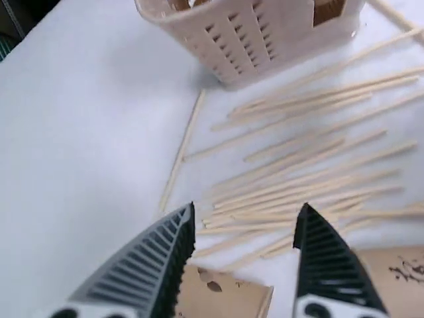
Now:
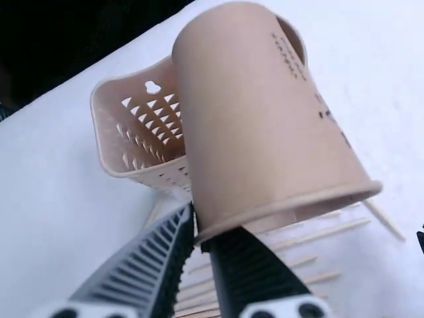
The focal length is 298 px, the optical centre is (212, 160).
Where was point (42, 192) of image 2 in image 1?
[80, 95]
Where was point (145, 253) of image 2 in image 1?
on the gripper
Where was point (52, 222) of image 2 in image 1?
[95, 123]
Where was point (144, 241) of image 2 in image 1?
on the gripper
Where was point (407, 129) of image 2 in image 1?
out of view
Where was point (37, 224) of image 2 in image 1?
[81, 126]
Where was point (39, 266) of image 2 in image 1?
[90, 166]
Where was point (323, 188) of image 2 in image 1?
moved
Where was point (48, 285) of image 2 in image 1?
[102, 182]
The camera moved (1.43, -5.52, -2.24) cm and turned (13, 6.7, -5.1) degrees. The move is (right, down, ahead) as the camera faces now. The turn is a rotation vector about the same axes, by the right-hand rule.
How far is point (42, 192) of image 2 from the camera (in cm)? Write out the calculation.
Match in image 1: (80, 95)
Lens distortion: small
Corrected for the turn = (80, 95) rotated by (-13, -6.7, 5.1) degrees = (44, 148)
Disparity in y = 148 - 192 = -44 px
Pixels from centre = 148 - 160 = -12 px
Depth = (focal length × move down - pixels from centre × move ahead) / disparity = (298 × (-5.52) - (-12) × (-2.24)) / (-44) = (-1644.96 - 26.88) / (-44) = -1671.84 / (-44) = 38.0 cm
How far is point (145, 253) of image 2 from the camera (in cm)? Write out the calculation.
Match in image 1: it moves with the camera, so can't triangulate
Depth ≈ 9.7 cm
